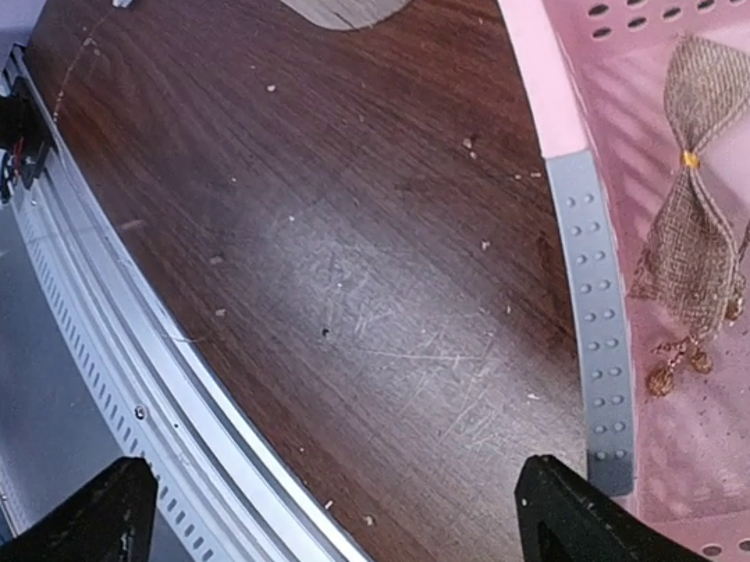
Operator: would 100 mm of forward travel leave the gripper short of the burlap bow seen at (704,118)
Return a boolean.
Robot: False
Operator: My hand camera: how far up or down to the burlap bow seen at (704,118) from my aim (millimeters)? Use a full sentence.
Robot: To bring the jaws onto the burlap bow seen at (704,118) vertically in the wrist view, the gripper should travel 75 mm up.
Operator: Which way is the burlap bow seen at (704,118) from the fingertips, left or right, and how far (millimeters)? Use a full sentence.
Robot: Laterally, the burlap bow seen at (704,118) lies away from the gripper tips by 137 mm to the right.
